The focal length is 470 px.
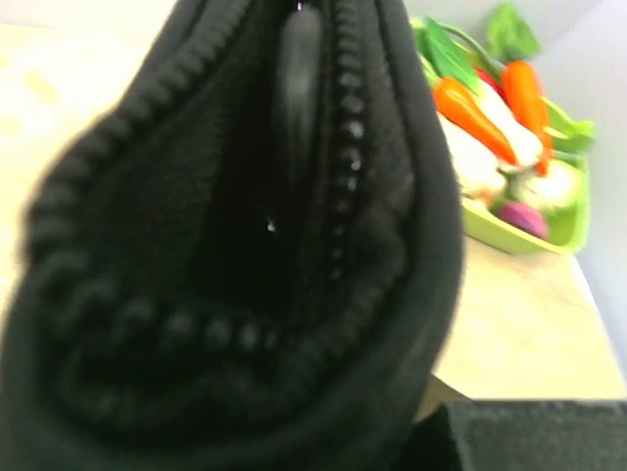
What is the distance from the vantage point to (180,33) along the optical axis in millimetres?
76

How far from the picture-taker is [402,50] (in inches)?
3.05

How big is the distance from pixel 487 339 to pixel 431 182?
59.5 cm

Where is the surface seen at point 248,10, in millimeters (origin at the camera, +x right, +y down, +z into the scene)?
(-11, -38, 79)

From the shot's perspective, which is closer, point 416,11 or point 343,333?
point 343,333

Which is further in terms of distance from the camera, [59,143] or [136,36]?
[136,36]

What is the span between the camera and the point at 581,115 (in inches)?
29.62

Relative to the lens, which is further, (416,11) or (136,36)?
(416,11)

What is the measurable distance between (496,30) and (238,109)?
72.6 cm

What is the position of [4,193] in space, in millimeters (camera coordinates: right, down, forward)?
(-292, -39, 456)

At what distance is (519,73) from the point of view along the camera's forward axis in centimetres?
65.8

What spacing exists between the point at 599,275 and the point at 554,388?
0.772 feet

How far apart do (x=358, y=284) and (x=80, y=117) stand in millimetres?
531

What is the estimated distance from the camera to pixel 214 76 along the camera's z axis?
75mm

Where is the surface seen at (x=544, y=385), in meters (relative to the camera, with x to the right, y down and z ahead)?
(0.310, 0.202, 0.613)

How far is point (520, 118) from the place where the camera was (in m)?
0.65

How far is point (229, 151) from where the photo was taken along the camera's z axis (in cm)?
8.1

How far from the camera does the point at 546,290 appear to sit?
0.68m

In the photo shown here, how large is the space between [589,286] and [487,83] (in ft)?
1.23

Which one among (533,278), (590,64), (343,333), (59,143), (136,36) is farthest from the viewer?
(590,64)

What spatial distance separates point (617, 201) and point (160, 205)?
0.81 meters

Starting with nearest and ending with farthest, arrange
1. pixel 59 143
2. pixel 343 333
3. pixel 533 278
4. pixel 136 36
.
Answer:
pixel 343 333
pixel 59 143
pixel 136 36
pixel 533 278

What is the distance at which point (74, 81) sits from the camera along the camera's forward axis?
52.5cm
